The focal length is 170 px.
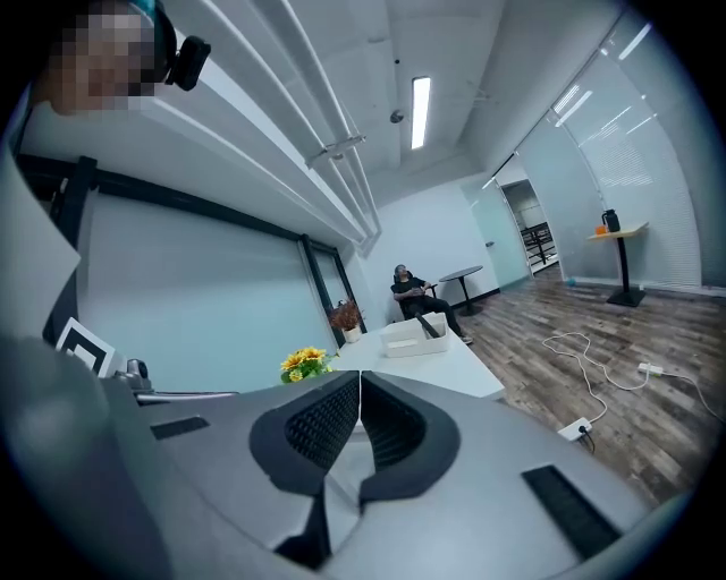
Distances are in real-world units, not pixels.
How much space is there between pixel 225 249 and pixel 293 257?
0.711 meters

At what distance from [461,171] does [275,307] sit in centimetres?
422.7

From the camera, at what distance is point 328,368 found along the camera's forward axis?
513 millimetres

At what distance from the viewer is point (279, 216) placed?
1.237 metres

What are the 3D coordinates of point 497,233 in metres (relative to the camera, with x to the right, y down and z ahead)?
(2.751, -1.108, 2.884)

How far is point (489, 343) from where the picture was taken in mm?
1630

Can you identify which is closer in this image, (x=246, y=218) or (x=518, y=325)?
(x=246, y=218)

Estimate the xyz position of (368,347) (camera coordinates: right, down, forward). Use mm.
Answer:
(28, 311, 869)

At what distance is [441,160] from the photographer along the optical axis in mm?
3037

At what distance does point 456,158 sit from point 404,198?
5.199 feet

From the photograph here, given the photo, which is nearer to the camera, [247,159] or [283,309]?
[247,159]

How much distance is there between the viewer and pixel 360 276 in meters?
2.606

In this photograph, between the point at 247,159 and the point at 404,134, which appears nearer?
the point at 247,159

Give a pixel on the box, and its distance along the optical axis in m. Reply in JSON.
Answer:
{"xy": [410, 339], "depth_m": 0.605}

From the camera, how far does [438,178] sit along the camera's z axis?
10.175ft

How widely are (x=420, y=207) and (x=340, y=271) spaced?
85.19 inches

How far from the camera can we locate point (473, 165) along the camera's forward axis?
2.876 metres

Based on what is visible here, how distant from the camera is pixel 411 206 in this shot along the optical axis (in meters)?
3.291
